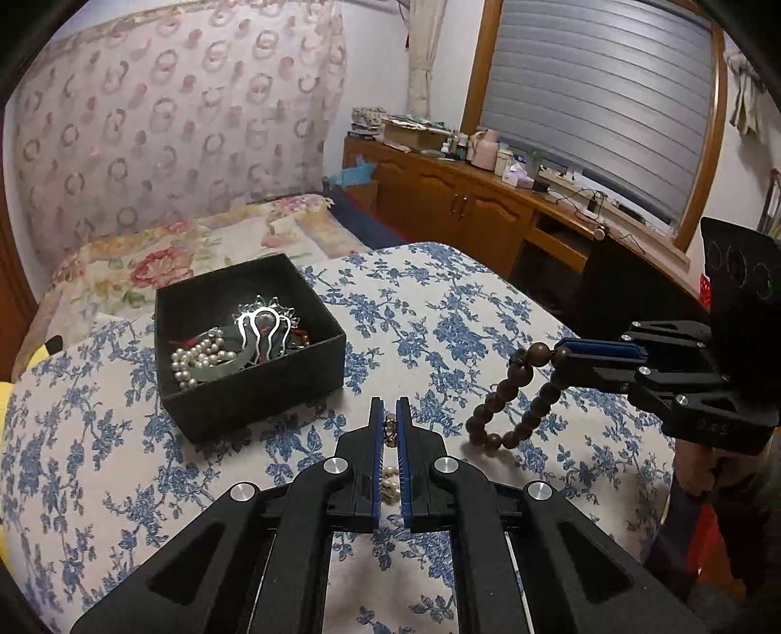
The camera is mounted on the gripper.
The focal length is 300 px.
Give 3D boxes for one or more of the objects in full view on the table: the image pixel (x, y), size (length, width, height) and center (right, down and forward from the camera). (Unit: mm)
1. black box: [185, 309]; [136, 135, 56]; [-120, 16, 217] mm

